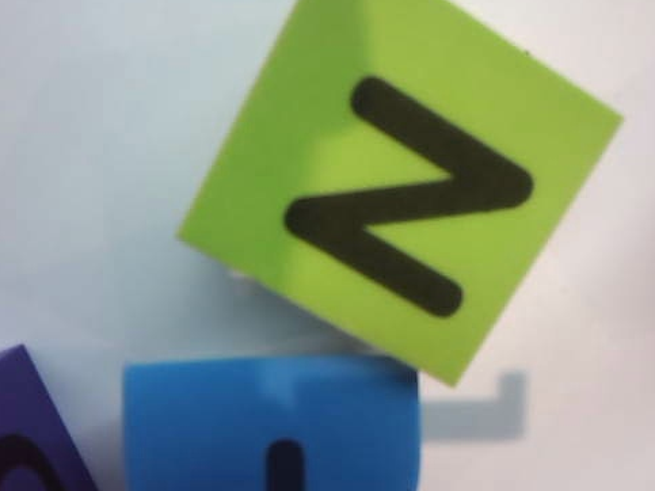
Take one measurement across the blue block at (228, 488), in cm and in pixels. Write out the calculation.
Actual span ≈ 4.6 cm
Edges: (129, 488), (414, 488)
Apparent span = 414 − 129 = 285 px
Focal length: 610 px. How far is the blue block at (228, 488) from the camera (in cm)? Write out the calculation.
Depth = focal length × actual span ÷ apparent span = 610 × 4.6 ÷ 285 = 9.8 cm
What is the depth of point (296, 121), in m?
0.083
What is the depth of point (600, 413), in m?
0.157
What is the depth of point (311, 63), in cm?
8.1
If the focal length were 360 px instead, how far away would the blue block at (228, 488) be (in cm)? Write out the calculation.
Depth = focal length × actual span ÷ apparent span = 360 × 4.6 ÷ 285 = 5.8 cm
